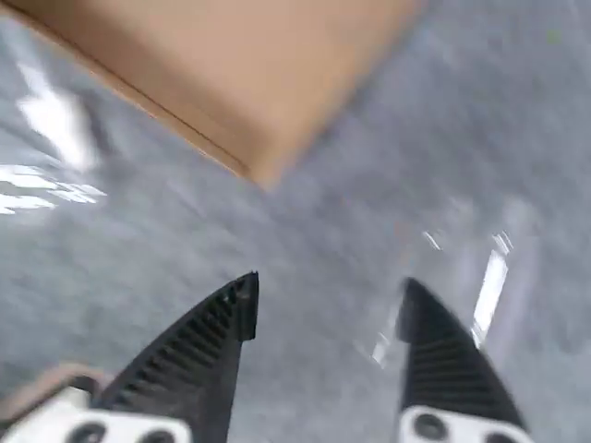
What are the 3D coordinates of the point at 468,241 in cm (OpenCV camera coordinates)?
(10.8, 1.2, 27.3)

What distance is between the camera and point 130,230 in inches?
9.70

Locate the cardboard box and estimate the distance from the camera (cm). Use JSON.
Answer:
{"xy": [231, 65], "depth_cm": 23.5}

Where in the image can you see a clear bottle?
(487, 277)

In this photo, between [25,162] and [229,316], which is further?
[25,162]

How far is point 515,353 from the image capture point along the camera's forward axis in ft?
0.97

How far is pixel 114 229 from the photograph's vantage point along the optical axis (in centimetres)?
24.5

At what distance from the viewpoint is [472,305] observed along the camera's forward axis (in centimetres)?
28.4

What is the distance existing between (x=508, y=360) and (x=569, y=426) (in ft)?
0.28

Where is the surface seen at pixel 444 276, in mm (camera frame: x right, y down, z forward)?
(93, 36, 277)

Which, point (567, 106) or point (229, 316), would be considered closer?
point (229, 316)

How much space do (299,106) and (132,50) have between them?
3.75 inches

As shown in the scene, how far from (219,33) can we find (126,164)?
0.09m

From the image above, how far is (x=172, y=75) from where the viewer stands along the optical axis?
0.760 ft

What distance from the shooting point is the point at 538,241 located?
0.28 m

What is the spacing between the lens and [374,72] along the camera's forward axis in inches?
9.60

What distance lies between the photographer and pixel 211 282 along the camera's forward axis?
260mm

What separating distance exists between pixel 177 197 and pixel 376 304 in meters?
0.14
